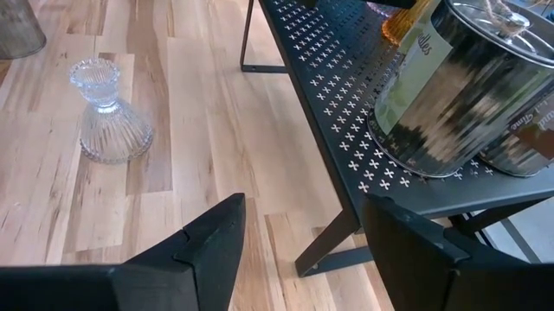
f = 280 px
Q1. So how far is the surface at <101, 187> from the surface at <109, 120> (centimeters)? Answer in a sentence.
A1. The Euclidean distance from the surface at <101, 187> to the surface at <109, 120> measures 7 cm.

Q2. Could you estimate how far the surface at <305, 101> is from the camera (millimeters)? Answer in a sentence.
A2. Measured from the camera, the surface at <305, 101> is 212 mm away.

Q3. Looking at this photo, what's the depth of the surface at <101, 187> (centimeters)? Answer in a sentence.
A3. The camera sees the surface at <101, 187> at a depth of 27 cm.

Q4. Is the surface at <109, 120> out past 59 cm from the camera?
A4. no

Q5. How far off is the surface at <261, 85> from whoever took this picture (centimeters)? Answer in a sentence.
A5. The surface at <261, 85> is at a depth of 43 cm.

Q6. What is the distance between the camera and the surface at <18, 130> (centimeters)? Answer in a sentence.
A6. The z-distance from the camera to the surface at <18, 130> is 29 cm.

